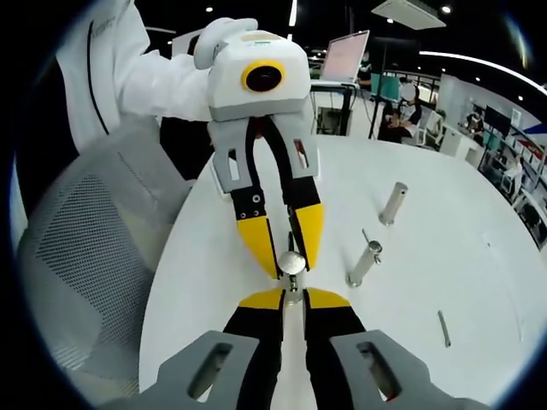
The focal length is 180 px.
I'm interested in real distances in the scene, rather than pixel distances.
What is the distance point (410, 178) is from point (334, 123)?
2262 mm

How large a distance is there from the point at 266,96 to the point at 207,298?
0.189 metres

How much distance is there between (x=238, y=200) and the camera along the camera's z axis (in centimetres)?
12.1

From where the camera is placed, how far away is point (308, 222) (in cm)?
12.6

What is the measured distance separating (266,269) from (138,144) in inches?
11.00

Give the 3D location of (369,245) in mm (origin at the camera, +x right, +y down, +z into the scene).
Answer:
(70, 30, 136)

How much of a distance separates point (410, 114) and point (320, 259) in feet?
7.813

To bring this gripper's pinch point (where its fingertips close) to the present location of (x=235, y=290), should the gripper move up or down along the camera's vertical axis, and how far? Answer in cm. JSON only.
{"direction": "down", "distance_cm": 2.2}

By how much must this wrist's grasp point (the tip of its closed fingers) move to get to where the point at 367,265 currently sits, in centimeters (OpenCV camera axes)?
(7.0, -1.2, 1.7)

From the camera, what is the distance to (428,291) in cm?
15.1

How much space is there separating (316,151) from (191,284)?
18.3 cm

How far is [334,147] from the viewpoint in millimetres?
454

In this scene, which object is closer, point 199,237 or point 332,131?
point 199,237

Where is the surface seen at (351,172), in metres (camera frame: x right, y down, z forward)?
(0.140, -0.076, 0.353)

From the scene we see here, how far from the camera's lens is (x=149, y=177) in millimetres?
225

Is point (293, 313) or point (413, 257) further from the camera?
point (413, 257)

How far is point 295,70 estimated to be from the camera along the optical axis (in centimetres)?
9.1

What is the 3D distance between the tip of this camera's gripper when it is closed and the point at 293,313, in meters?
0.045

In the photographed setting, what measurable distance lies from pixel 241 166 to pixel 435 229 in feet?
1.029

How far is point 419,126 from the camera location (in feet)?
5.466

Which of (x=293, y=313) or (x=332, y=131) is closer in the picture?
(x=293, y=313)

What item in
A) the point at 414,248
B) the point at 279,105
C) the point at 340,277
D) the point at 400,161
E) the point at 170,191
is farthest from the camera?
the point at 400,161

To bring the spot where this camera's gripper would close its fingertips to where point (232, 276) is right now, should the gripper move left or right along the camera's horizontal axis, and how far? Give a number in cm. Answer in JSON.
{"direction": "left", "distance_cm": 5.9}

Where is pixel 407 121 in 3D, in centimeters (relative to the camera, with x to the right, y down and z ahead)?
(151.5, -107.5, 166.4)

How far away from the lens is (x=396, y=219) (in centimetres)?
24.7

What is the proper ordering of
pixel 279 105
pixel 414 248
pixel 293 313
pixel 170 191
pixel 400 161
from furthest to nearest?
pixel 400 161
pixel 170 191
pixel 414 248
pixel 293 313
pixel 279 105

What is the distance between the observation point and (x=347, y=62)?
0.490 m
